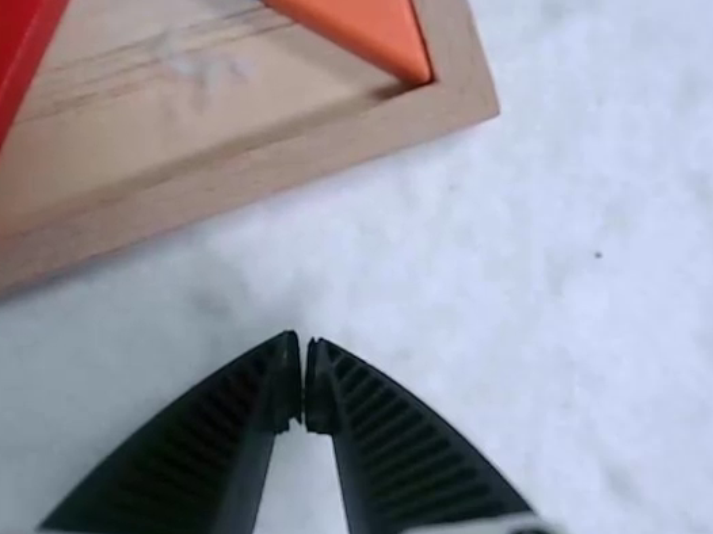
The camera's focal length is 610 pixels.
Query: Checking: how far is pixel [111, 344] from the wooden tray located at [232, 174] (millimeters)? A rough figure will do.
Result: Around 50 mm
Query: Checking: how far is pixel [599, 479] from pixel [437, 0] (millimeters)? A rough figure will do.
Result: Around 124 mm
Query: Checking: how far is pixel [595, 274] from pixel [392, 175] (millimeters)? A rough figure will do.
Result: Around 58 mm
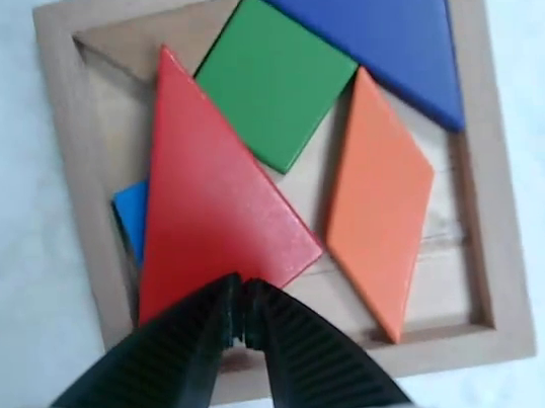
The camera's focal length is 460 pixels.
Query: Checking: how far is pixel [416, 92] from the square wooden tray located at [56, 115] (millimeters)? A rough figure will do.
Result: Around 105 mm
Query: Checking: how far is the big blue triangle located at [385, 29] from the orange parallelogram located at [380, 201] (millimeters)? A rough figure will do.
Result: Around 47 mm
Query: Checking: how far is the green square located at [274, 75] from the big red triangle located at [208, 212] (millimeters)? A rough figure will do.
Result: Around 43 mm
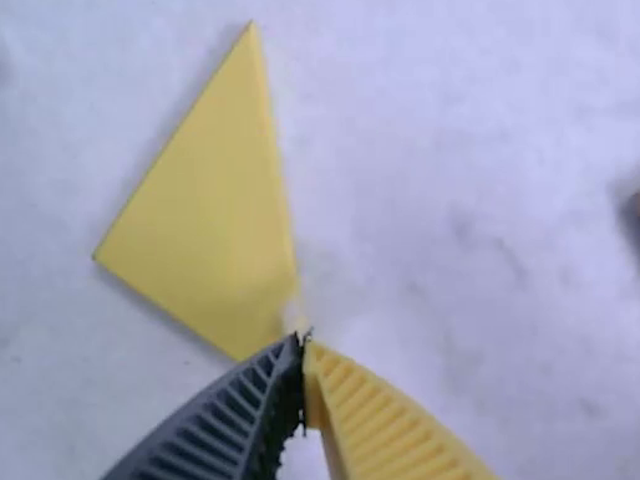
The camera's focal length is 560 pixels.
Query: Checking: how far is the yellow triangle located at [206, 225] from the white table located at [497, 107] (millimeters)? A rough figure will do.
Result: Around 78 mm
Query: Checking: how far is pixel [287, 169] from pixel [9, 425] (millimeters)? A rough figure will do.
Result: Around 101 mm
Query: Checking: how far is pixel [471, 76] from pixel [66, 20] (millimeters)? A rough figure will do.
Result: Around 100 mm
